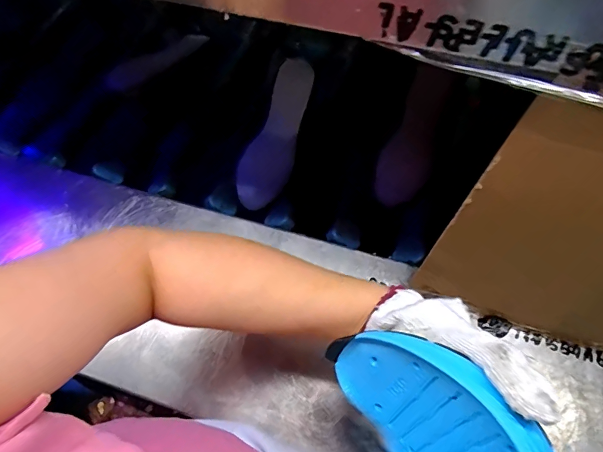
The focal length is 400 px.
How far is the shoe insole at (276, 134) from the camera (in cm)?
58.2
